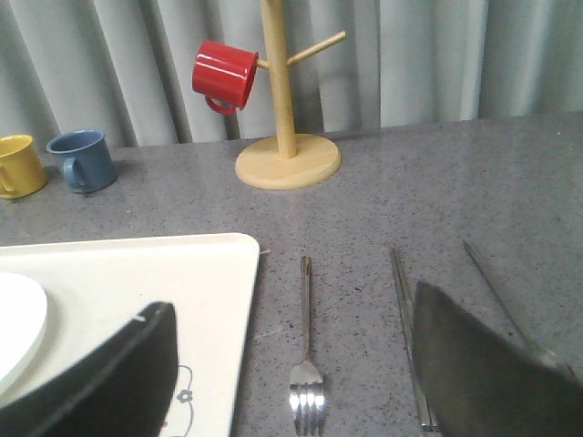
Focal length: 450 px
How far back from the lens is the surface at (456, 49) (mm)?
644
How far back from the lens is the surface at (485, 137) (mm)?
626
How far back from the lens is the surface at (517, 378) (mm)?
75
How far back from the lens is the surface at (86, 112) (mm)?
729
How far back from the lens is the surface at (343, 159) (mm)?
619
